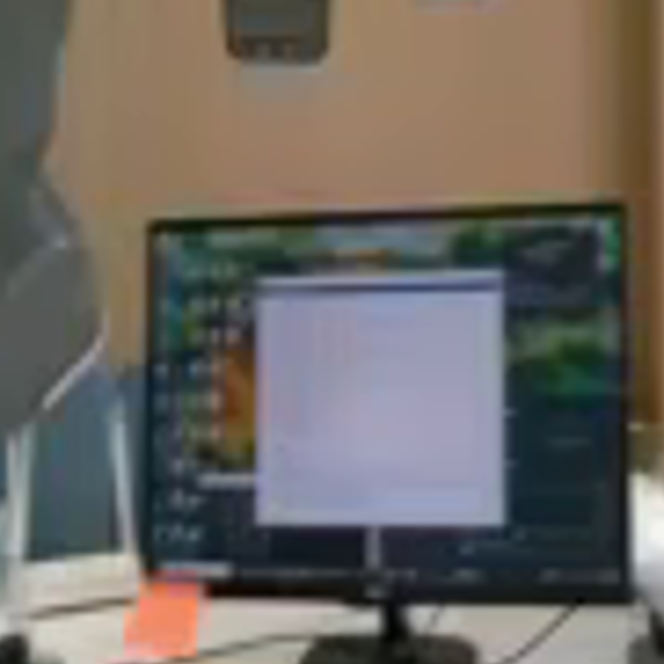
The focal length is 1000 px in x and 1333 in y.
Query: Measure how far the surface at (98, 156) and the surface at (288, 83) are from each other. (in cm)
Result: about 57.3 cm
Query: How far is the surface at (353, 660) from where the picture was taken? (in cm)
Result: about 114.5 cm
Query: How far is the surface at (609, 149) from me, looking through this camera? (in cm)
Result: about 278.3 cm
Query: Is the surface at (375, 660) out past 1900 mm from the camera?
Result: no
